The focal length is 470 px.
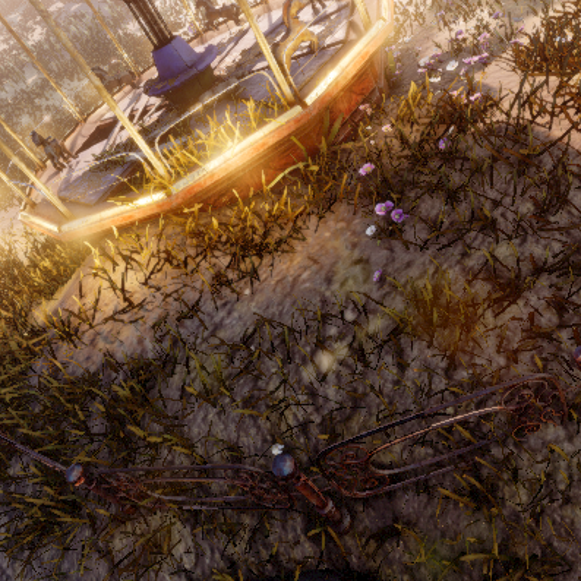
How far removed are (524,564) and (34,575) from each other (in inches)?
181

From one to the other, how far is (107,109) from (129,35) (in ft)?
39.7

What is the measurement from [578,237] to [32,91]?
2083 centimetres

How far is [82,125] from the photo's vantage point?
1071 centimetres

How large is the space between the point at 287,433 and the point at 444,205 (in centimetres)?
261

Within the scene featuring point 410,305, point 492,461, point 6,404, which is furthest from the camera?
point 6,404

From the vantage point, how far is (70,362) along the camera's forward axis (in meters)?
5.54

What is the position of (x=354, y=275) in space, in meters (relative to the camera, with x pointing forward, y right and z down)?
(4.97, 0.66, -0.18)

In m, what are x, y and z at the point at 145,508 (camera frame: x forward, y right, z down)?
(4.44, -1.34, 1.97)

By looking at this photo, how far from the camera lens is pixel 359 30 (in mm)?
6743

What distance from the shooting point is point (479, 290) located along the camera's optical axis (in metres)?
4.12

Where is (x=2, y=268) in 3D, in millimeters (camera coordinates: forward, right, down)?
(8675, -5548, -442)

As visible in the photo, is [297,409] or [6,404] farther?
[6,404]

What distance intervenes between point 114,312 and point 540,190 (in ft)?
15.5

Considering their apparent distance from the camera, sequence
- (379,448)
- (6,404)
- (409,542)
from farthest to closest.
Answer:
1. (6,404)
2. (409,542)
3. (379,448)

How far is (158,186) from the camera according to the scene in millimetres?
6013

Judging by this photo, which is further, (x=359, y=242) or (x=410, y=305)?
(x=359, y=242)

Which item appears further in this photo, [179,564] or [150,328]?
[150,328]

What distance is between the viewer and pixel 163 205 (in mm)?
5902

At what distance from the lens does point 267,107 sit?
21.9 feet

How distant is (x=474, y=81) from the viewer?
6726 mm

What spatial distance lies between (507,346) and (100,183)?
6.56 metres

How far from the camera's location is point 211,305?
5443 millimetres
